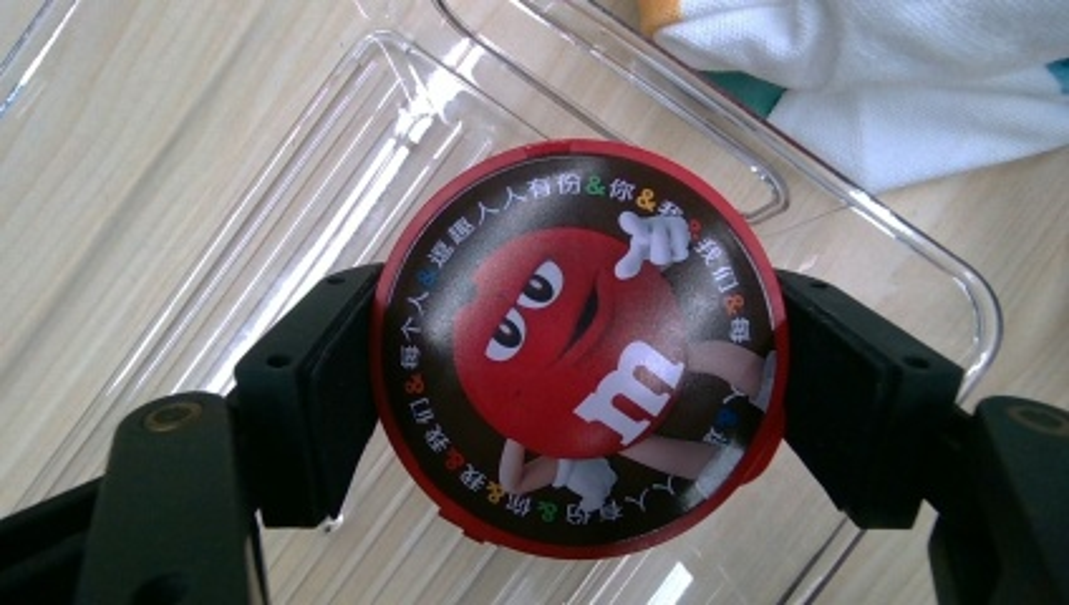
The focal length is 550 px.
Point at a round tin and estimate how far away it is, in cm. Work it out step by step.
Location: (581, 328)
Edge pixels: (578, 142), (578, 555)
Apparent size = 555 - 142 = 413 px
Real size ≈ 5.6 cm
Distance = focal length · real size / apparent size = 550 · 5.6 / 413 = 7.5 cm
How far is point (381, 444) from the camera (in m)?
0.16
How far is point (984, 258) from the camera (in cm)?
15.8
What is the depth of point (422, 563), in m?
0.16
